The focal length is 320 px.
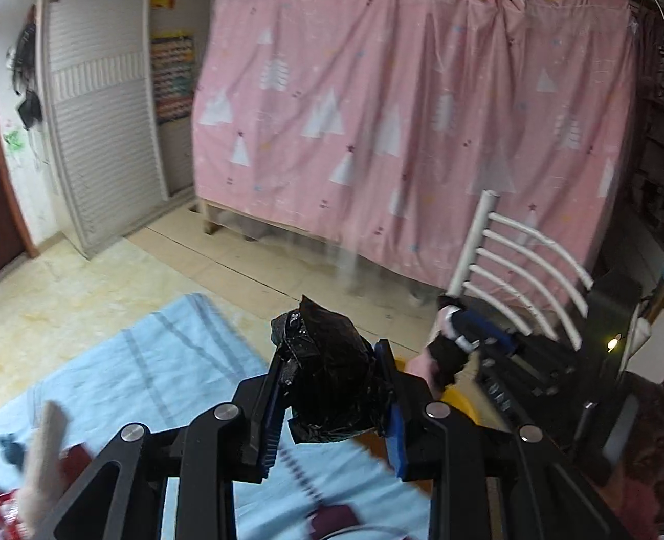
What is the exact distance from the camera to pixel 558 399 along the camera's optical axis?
0.505ft

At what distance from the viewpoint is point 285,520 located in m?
0.182

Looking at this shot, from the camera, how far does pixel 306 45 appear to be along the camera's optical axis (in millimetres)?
1125

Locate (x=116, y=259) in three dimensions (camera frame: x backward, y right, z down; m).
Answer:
(-1.628, -1.343, -0.069)

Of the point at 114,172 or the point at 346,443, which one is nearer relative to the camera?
the point at 346,443

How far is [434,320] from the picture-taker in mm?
1397

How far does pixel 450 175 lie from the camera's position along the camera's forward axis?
3.703 feet

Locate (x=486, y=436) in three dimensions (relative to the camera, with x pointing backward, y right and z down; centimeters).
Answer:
(-6.8, 4.1, 4.4)

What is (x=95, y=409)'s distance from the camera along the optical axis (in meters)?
0.232

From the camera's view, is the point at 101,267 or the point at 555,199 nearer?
the point at 555,199

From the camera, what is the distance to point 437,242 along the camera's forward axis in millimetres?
1219

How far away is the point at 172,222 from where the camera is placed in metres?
1.975

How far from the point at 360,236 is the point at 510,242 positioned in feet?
2.891

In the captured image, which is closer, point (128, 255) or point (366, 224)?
point (366, 224)

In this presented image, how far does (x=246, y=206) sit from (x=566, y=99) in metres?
1.543

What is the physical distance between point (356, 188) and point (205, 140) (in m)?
0.891

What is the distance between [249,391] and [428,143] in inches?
47.25
